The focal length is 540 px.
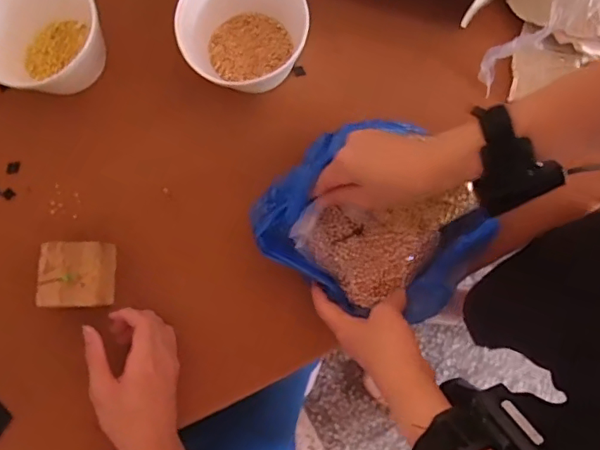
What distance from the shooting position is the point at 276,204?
0.494m

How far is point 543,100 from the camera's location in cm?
37.0

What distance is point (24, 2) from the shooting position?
1.666 feet

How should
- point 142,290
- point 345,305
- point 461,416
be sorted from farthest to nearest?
point 142,290, point 345,305, point 461,416

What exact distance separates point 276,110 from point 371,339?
0.283 meters

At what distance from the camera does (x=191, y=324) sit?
0.536 meters

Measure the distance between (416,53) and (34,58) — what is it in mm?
415

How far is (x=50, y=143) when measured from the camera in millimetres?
581

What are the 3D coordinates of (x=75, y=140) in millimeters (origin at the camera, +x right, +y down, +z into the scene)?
(-240, -90, 580)

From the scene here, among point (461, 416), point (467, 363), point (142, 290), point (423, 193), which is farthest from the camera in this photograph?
point (467, 363)

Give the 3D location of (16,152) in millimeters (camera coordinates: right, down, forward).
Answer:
(-302, -77, 580)

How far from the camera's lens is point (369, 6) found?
1.869 ft

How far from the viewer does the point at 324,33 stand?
587mm

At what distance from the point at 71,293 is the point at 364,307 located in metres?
0.274

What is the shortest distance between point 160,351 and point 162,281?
0.077 m

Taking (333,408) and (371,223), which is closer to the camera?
(371,223)

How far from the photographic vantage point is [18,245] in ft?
1.874

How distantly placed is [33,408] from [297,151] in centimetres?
37.4

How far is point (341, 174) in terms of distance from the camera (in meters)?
0.451

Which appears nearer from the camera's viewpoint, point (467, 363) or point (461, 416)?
point (461, 416)

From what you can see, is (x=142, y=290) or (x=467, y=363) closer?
(x=142, y=290)

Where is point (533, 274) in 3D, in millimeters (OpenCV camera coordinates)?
(342, 72, 788)

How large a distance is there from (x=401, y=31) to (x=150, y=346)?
0.413 meters
